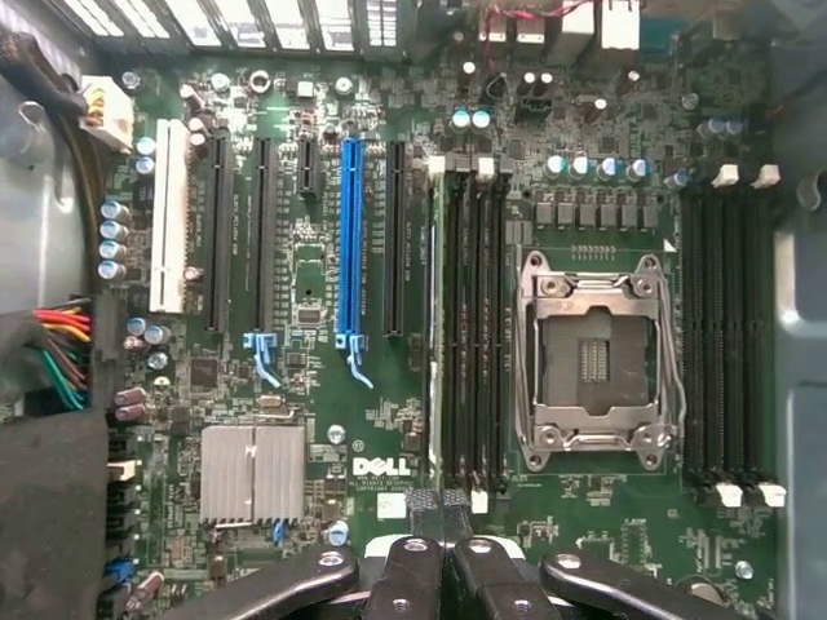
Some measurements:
Input: With only rightward moves allowed in the camera's view, which of the ram or the empty CPU socket should be moved to close the gap between them?
Output: the ram
Input: An arm moving in from the image's right side grabs the first object it reaches horizontally. Which is it, the empty CPU socket or the heatsink?
Output: the empty CPU socket
Input: Is it wrong to say that the ram sits left of the heatsink from the camera's point of view?
Output: yes
